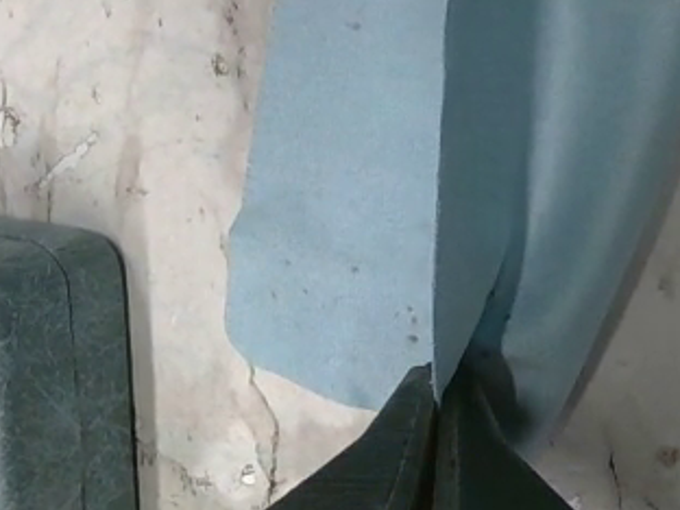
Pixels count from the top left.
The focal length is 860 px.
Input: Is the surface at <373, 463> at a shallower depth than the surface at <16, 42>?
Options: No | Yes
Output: Yes
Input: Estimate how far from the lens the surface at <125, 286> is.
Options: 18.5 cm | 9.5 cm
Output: 18.5 cm
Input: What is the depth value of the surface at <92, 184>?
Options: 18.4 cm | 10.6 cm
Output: 18.4 cm
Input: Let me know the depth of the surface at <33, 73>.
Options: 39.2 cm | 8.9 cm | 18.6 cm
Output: 18.6 cm
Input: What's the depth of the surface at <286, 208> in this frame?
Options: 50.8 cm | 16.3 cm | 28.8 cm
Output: 16.3 cm
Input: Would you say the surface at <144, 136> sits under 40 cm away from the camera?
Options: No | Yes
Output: Yes
